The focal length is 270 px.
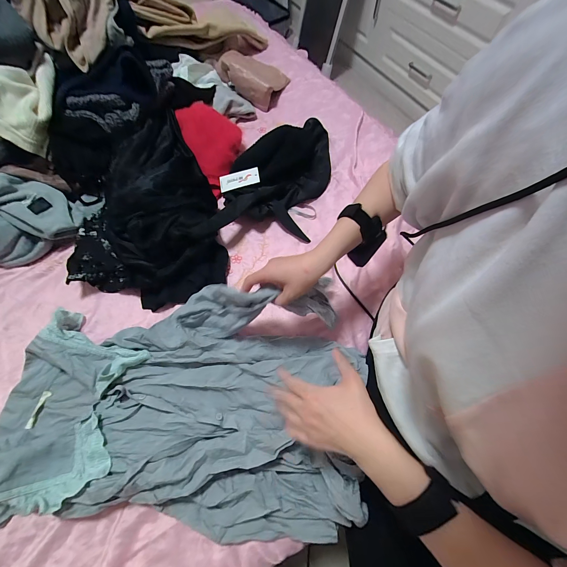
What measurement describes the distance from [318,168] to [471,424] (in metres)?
0.647

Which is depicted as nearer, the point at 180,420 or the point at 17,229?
the point at 180,420

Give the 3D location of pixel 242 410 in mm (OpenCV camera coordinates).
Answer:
(-73, 227, 476)

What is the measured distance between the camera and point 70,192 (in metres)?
0.656

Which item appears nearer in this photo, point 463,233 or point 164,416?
point 463,233

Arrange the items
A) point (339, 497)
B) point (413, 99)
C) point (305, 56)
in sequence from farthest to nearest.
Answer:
point (413, 99)
point (305, 56)
point (339, 497)

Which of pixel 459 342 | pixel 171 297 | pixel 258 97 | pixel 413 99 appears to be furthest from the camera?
pixel 413 99

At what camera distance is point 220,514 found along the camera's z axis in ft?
1.329

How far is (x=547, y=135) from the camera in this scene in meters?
0.159

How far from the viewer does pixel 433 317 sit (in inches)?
9.46

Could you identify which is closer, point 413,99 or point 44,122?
point 44,122

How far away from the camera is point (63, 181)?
64.2cm

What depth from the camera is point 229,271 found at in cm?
60.4

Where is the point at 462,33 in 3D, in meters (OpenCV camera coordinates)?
(0.767, -1.073, 1.139)

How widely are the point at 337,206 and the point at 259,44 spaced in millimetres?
811

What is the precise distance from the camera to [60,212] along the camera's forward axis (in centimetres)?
60.8

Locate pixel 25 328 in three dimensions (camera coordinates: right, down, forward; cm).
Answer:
(-55.3, 9.7, 56.9)

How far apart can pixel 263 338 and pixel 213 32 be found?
3.250 feet

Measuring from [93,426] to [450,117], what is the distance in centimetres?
66.3

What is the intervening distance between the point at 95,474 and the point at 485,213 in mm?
635

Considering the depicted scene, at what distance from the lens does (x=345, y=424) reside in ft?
0.958

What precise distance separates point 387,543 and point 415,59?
1805 millimetres

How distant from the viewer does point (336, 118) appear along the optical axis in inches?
32.20
